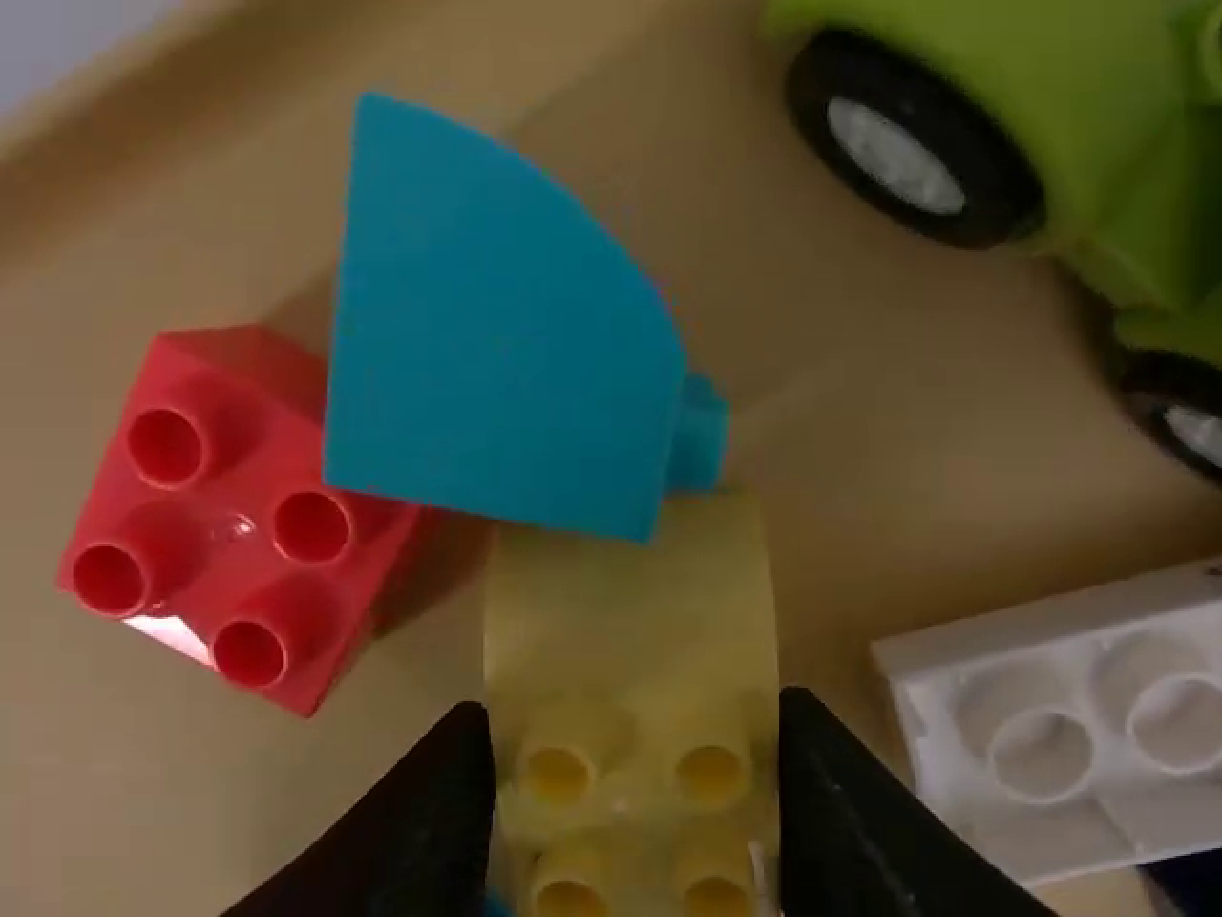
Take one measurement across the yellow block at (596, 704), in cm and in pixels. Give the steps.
Real size ≈ 3.0 cm
Edges: (489, 704), (776, 704)
Size in the image = 776 − 489 = 287 px
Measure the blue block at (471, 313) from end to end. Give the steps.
Real size ≈ 2.9 cm
Edges: (339, 294), (681, 343)
Size in the image = √((681 − 339)² + (343 − 294)²) = 345 px
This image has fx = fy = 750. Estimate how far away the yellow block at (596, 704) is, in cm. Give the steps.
Depth = focal length × real size / size in the image = 750 × 3.0 / 287 = 7.8 cm
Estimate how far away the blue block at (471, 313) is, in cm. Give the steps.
Depth = focal length × real size / size in the image = 750 × 2.9 / 345 = 6.3 cm
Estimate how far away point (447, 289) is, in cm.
6.2
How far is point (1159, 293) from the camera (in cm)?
7.0
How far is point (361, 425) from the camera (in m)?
0.065
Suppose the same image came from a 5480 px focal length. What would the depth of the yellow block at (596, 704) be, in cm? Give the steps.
Depth = focal length × real size / size in the image = 5480 × 3.0 / 287 = 57.3 cm
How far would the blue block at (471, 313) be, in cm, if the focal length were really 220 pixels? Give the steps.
Depth = focal length × real size / size in the image = 220 × 2.9 / 345 = 1.8 cm
